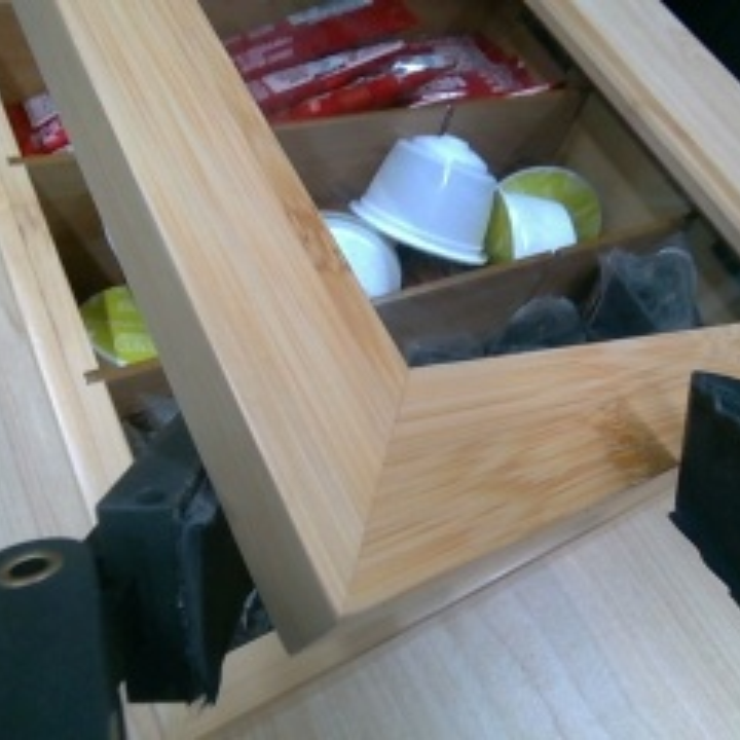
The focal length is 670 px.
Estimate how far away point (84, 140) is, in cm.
9.3
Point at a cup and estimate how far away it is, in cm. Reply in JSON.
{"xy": [427, 201], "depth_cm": 22.0}
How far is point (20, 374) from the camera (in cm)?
22.0
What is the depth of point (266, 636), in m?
0.12
